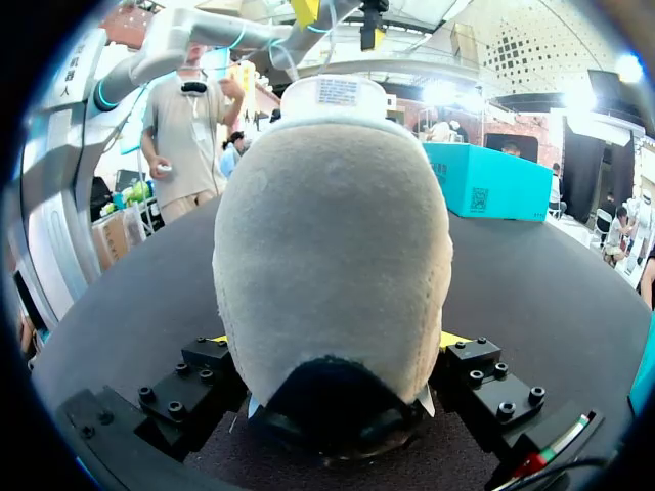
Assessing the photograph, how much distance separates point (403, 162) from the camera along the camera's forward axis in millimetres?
49

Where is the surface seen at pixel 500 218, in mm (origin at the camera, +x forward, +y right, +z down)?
(365, 337, -71)

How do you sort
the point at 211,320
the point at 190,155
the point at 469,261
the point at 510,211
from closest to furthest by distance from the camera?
the point at 211,320 → the point at 469,261 → the point at 510,211 → the point at 190,155

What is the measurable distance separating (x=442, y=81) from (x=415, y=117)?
139.2 centimetres

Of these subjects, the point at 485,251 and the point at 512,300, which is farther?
the point at 485,251

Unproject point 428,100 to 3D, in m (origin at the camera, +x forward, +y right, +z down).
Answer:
(3.975, 2.078, -3.659)

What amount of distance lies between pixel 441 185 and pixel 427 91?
17.874 feet

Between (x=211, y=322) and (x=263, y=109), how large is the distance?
5208mm

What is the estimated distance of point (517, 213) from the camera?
35.7cm

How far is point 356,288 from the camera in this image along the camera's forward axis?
0.049 metres

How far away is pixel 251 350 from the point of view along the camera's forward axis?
0.170ft

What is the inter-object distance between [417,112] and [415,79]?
981 millimetres

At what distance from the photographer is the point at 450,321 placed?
143 mm

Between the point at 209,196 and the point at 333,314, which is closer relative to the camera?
the point at 333,314

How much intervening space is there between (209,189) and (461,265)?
1.034 meters

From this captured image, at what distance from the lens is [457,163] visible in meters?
0.348

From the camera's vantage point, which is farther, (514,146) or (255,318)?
(514,146)

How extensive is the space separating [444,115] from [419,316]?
566.6 centimetres

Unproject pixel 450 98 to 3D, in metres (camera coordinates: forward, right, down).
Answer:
(3.787, 2.649, -3.745)

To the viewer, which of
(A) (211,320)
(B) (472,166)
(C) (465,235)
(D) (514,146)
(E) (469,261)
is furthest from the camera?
(D) (514,146)

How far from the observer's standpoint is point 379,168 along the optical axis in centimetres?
4.8

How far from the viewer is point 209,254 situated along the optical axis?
24.8 centimetres

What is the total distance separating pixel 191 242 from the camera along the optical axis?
0.283 meters
